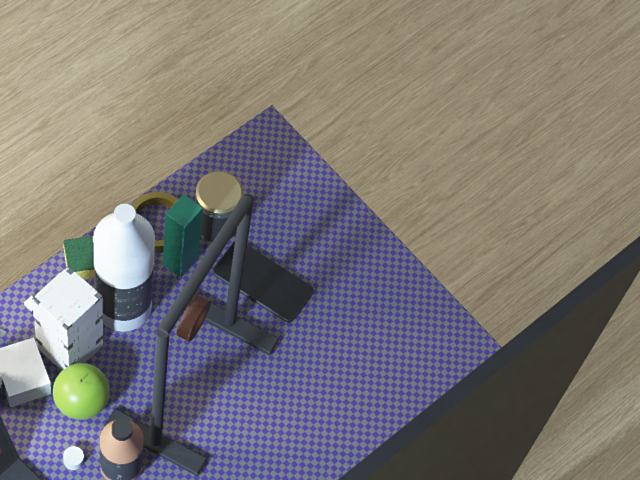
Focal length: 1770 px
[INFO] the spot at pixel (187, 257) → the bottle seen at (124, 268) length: 0.22 meters
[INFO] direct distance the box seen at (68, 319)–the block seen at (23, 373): 0.16 meters
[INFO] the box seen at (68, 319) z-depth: 2.54 meters
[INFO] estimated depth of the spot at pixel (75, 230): 3.67 meters
